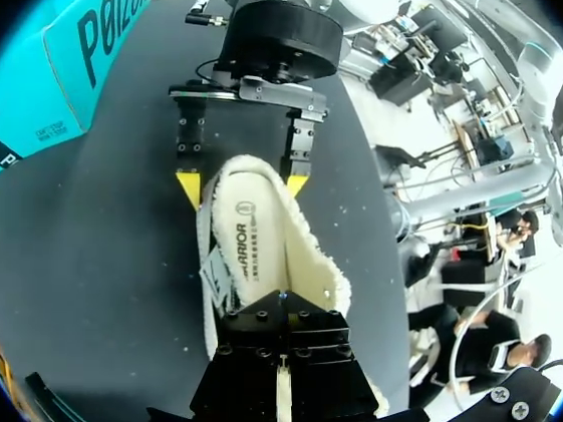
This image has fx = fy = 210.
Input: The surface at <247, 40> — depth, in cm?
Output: It's roughly 8.4 cm from the lens.
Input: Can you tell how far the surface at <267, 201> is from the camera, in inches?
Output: Its depth is about 7.2 in.
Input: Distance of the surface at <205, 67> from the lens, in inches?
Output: The surface at <205, 67> sits about 9.4 in away.
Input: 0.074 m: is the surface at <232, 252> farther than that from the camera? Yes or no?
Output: Yes
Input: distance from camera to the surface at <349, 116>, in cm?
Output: I'd estimate 35.0 cm.
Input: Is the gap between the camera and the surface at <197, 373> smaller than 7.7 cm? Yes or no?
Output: No
